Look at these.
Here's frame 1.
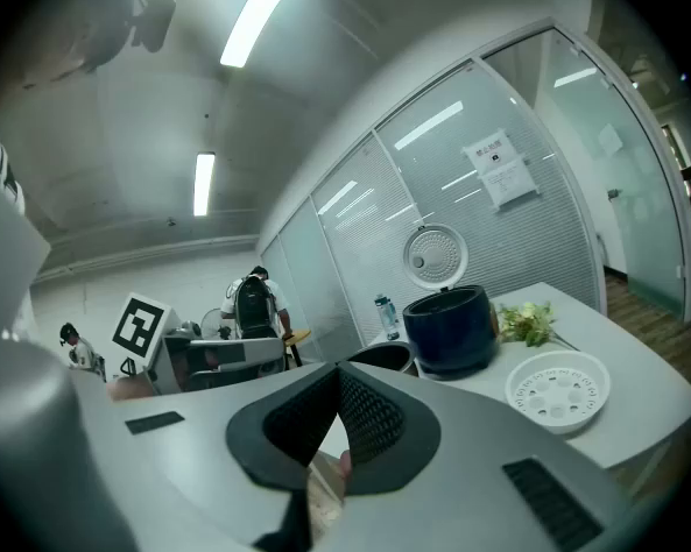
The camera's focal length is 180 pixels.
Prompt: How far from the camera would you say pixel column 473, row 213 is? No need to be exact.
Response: 106 centimeters

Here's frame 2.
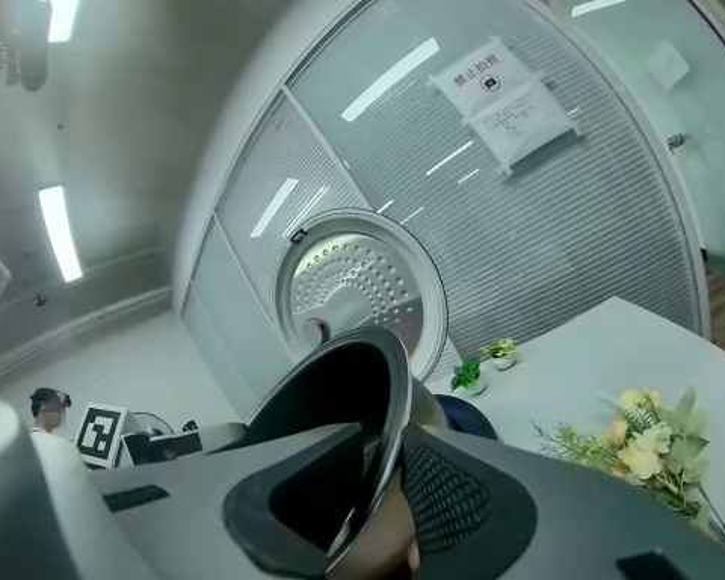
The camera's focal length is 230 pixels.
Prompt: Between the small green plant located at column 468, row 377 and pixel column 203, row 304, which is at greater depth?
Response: Pixel column 203, row 304

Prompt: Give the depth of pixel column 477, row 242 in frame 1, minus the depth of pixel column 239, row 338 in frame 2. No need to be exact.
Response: -95 centimeters

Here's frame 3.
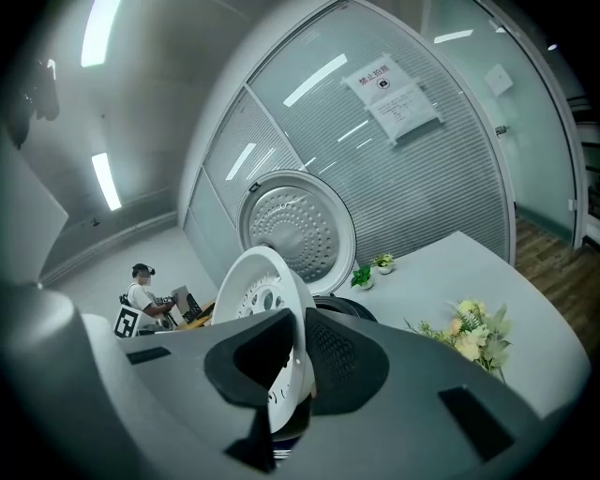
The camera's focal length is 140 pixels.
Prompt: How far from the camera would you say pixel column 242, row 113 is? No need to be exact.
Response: 96 centimeters

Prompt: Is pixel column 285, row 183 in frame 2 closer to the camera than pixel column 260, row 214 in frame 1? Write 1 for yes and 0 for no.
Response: 1

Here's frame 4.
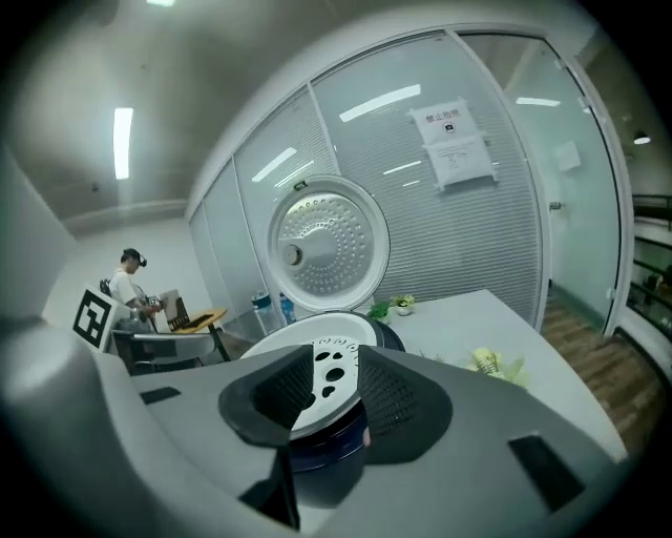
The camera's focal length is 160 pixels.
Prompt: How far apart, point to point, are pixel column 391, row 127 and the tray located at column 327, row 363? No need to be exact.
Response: 112 centimeters

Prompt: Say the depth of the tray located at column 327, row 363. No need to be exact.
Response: 21 centimeters

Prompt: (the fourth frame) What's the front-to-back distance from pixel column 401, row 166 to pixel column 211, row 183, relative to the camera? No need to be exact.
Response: 95 centimeters

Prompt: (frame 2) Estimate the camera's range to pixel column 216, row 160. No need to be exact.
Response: 152 centimeters

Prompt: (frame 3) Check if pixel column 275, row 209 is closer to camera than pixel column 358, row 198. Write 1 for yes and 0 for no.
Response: 1

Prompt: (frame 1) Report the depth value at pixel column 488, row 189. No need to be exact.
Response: 94 centimeters

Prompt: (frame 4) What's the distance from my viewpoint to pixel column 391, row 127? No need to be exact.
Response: 71 centimeters

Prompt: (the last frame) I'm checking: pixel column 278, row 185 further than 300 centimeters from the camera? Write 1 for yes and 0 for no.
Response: 0

